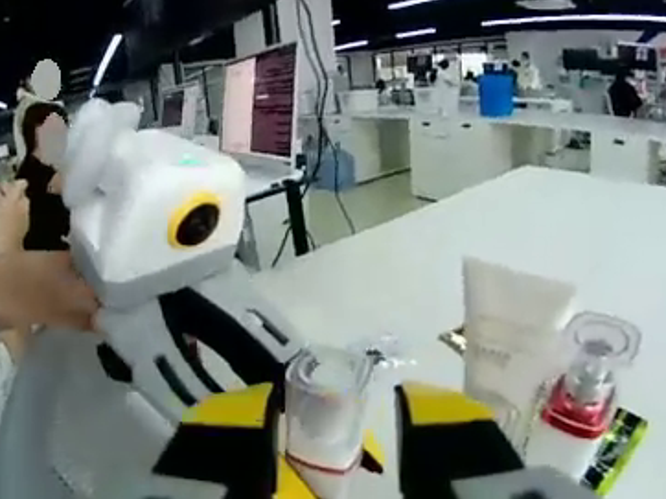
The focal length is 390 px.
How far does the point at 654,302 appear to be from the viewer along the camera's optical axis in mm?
376

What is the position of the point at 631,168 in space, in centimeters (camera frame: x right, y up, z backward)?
(172.0, 42.1, -170.1)

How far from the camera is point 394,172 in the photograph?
3964 millimetres

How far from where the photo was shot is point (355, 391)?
12.4 cm

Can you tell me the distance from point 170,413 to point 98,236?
73 millimetres

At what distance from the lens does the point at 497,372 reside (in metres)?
0.178

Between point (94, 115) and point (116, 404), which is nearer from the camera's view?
point (94, 115)

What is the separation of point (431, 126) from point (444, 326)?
8.753ft

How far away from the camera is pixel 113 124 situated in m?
0.137

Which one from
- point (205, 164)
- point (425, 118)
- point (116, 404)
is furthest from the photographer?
point (425, 118)

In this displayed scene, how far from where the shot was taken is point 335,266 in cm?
61.7

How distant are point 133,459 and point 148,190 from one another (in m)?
0.285

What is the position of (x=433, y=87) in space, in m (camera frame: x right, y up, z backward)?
(0.808, 1.292, -2.840)

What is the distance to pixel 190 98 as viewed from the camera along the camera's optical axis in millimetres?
1378

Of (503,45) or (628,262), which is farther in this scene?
(503,45)

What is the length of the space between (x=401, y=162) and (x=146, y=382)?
4.004 metres

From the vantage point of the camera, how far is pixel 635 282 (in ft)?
1.399

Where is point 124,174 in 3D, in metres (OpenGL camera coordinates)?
(-0.078, 0.026, -0.127)

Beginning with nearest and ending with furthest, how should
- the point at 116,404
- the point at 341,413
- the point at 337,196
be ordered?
the point at 341,413 < the point at 116,404 < the point at 337,196

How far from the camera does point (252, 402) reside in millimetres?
100

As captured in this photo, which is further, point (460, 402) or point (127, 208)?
point (127, 208)

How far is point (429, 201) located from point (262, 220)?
62.62 inches

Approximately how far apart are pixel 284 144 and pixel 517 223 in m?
0.466
